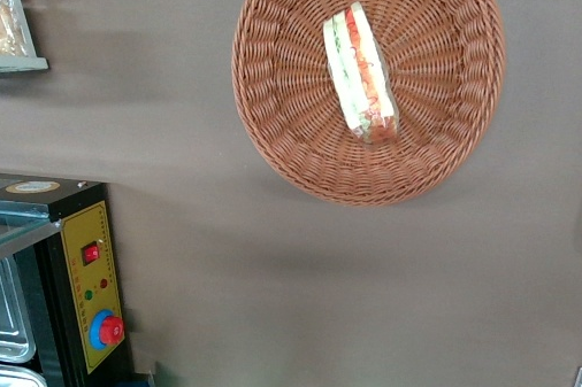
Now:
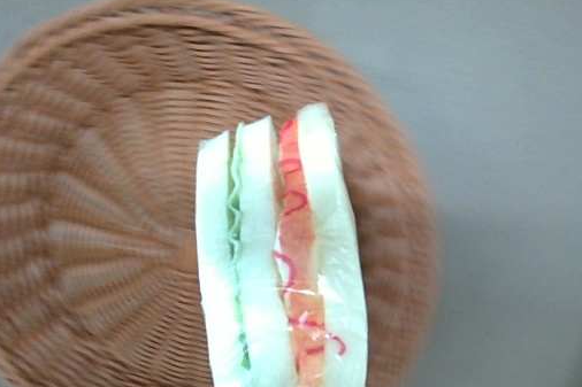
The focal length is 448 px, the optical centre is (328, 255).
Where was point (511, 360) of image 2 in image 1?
[559, 118]
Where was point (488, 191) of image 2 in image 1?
[535, 5]
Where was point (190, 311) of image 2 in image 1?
hidden
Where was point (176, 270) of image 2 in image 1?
hidden
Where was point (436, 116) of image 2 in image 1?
out of view
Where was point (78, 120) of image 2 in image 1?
[289, 5]
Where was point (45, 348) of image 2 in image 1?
[282, 146]
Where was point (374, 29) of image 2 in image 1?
out of view
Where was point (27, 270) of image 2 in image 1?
[267, 102]
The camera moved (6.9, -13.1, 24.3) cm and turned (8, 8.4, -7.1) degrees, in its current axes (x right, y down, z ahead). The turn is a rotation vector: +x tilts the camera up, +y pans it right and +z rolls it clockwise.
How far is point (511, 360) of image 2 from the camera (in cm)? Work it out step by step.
Match in image 1: (559, 118)
Lens distortion: small
Without the rotation = (559, 118) rotated by (-8, -8.4, 7.1) degrees = (486, 213)
Shift in y = 213 - 360 = -147 px
Pixels from centre = 213 - 255 = -42 px
Depth = (focal length * move down - pixels from centre * move ahead) / shift = (448 * (-13.1) - (-42) * 24.3) / (-147) = (-5868.8 - (-1020.6)) / (-147) = -4848.2 / (-147) = 33.0 cm
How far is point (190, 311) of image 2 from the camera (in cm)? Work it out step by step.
Match in image 1: hidden, so can't triangulate
Depth ≈ 31.5 cm
